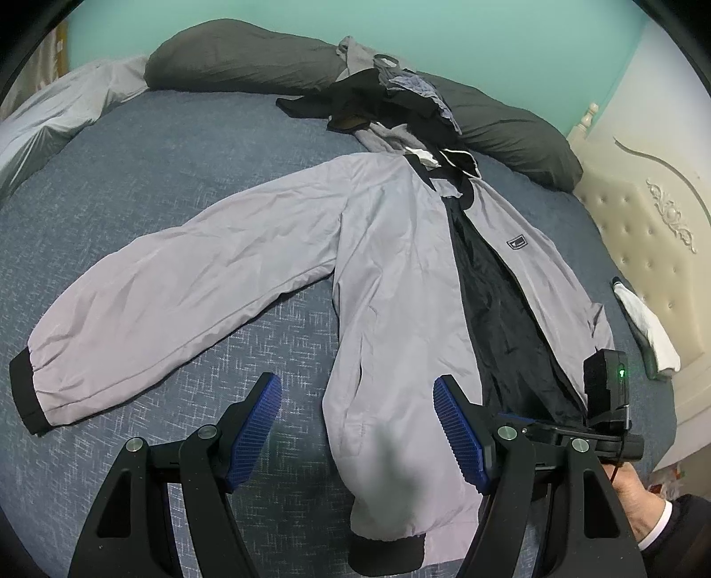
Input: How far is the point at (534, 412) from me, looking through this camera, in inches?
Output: 11.8 in
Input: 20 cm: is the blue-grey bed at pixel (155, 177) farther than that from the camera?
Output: Yes
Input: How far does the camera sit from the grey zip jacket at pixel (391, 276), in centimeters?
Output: 34.1 cm
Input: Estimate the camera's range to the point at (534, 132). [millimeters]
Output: 796 mm
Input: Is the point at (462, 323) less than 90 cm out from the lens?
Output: Yes
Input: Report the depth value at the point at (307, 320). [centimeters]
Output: 27.5 cm
